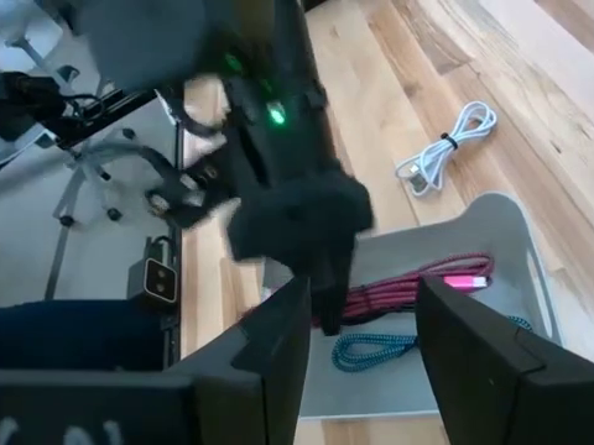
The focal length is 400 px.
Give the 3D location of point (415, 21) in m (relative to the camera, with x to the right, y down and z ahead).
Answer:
(0.162, -0.275, 0.535)

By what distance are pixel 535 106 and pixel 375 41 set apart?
25.7 centimetres

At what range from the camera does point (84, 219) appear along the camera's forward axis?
7.741 ft

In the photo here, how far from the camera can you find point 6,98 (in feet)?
2.364

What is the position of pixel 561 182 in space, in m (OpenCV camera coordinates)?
(0.228, -0.035, 0.328)

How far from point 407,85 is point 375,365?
33.0 cm

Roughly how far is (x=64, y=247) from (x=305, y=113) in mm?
2449

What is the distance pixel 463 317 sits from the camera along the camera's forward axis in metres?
0.076

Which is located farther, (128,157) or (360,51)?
(128,157)

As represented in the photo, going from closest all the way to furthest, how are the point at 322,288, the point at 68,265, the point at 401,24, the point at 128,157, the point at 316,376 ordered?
the point at 322,288 → the point at 316,376 → the point at 401,24 → the point at 68,265 → the point at 128,157

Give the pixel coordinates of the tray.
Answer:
(517, 235)

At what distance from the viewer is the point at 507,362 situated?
0.059 metres

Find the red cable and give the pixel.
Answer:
(413,287)

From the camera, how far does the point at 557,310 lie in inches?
11.03

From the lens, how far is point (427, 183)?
1.268 ft

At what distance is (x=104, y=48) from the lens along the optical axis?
0.161 meters

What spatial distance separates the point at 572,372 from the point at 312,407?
310 millimetres

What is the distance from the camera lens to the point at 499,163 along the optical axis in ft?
1.198

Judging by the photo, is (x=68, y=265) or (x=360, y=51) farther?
(x=68, y=265)
